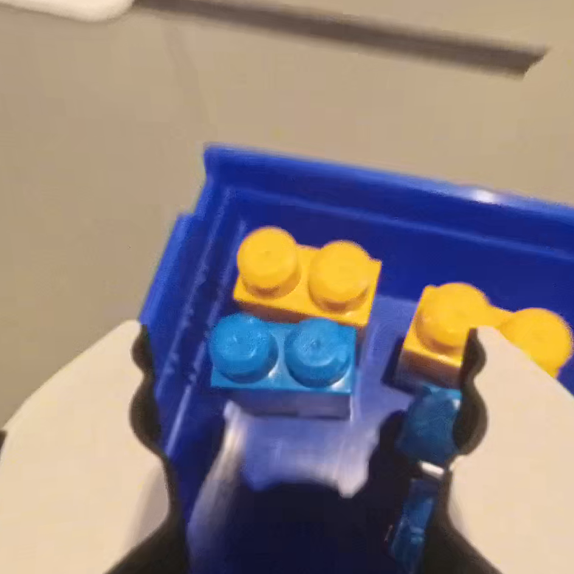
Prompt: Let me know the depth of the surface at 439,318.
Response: It's 192 mm away.

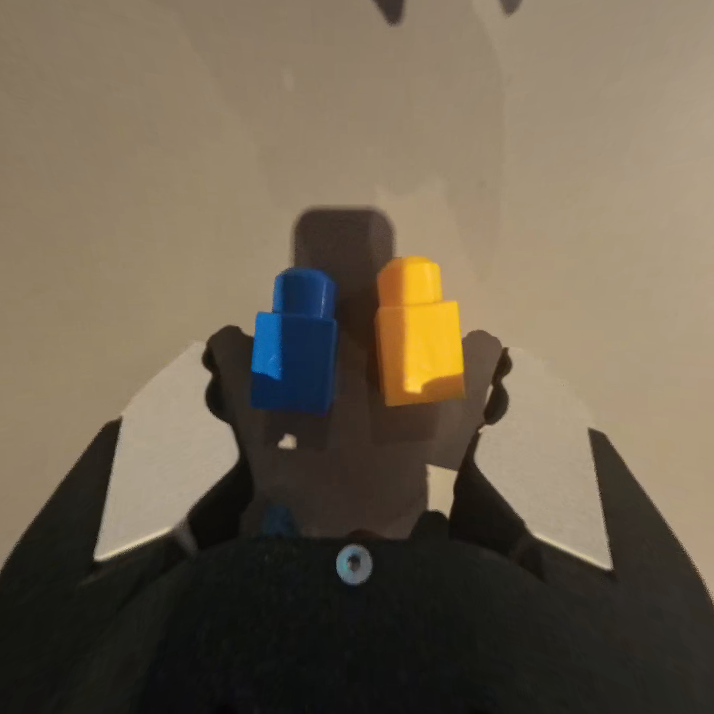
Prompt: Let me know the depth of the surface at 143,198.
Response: It's 142 mm away.

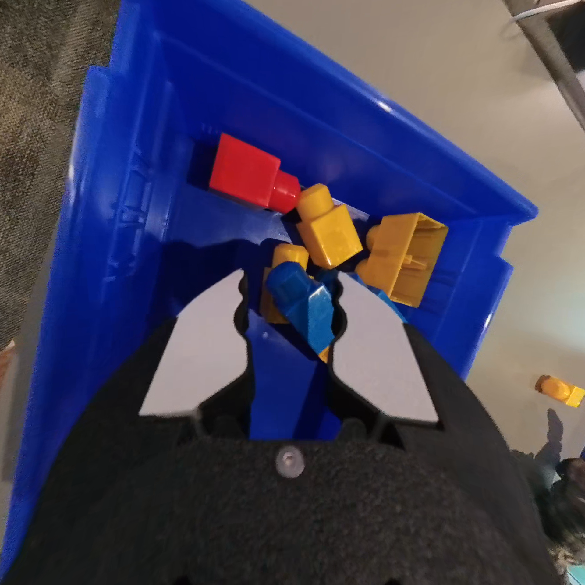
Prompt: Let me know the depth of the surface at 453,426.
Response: It's 60 mm away.

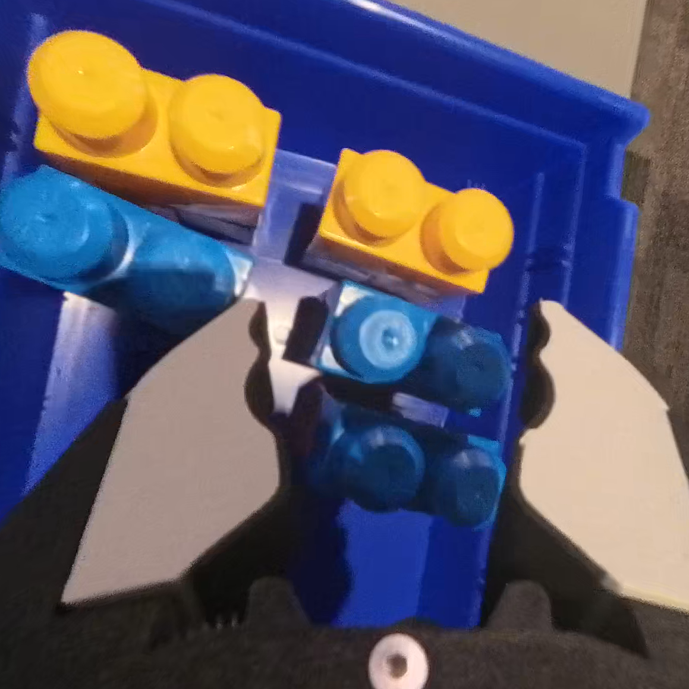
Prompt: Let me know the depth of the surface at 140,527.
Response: It's 71 mm away.

